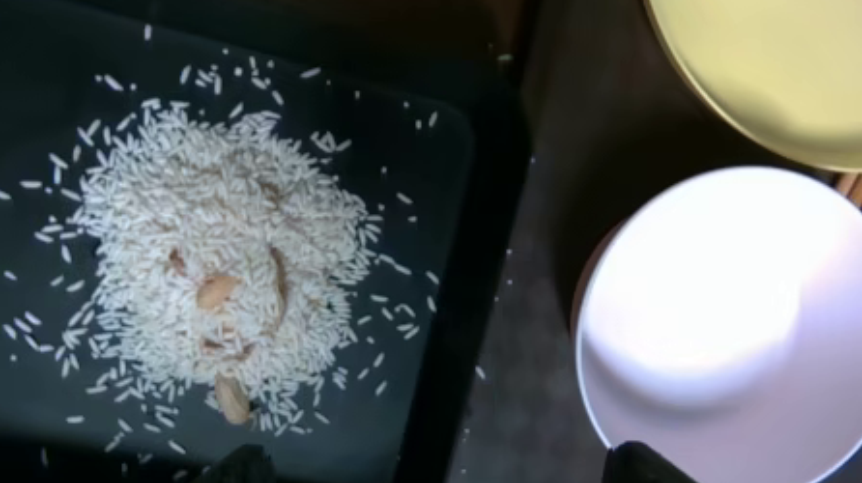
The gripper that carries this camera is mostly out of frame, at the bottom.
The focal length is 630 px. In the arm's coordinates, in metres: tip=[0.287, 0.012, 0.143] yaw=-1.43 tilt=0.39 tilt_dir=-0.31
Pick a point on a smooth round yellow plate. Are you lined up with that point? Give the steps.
Smooth round yellow plate: at (849, 14)
Spot straight below the gripper: (364, 298)
Offset right in the picture: about 0.196 m
Offset up in the picture: about 0.116 m
Picture right, in the arm's axes = (cos(yaw), sin(yaw)) = (cos(-1.43), sin(-1.43)) = (0.140, -0.990)
Picture up, in the arm's axes = (-sin(yaw), cos(yaw)) = (0.990, 0.140)
Move = offset right * picture right + offset up * picture up = 0.196 * (0.140, -0.990) + 0.116 * (0.990, 0.140) = (0.142, -0.178) m
Goal = tip + move = (0.287, 0.012) + (0.142, -0.178) = (0.429, -0.166) m
Length of the move = sqrt(0.142^2 + (-0.178)^2) = 0.228 m
Lined up (within 0.02 m)? 0.228 >= 0.02, so no
